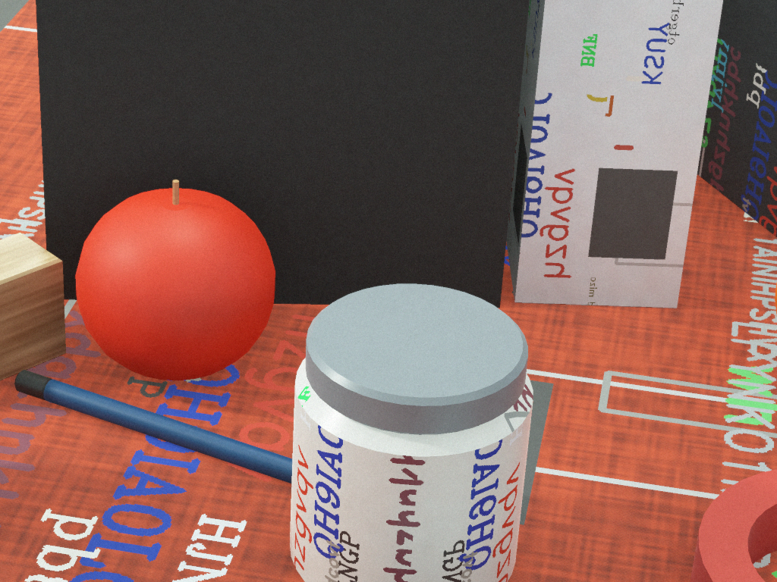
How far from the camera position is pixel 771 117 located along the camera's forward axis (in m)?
0.94

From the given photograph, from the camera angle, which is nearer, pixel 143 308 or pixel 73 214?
pixel 143 308

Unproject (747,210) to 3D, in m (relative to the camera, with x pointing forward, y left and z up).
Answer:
(0.971, -0.176, 0.040)

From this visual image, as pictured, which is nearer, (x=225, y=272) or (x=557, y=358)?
(x=225, y=272)

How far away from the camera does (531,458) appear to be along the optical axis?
31.02 inches

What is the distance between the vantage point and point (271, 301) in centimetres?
81.0

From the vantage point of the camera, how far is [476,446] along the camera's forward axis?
65.9 centimetres

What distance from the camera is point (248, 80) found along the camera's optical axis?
821mm

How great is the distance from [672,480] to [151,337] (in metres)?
0.21

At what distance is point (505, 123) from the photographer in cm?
83.7

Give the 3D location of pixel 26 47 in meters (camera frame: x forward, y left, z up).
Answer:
(1.096, 0.201, 0.135)

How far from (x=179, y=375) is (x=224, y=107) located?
116mm

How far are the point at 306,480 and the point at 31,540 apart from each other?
114 mm

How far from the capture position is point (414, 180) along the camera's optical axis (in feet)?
2.79

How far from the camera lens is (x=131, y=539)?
0.73m

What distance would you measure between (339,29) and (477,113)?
0.07m

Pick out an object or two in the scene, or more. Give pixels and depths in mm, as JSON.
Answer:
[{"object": "pen", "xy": [155, 425], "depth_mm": 781}]

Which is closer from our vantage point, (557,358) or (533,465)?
(533,465)
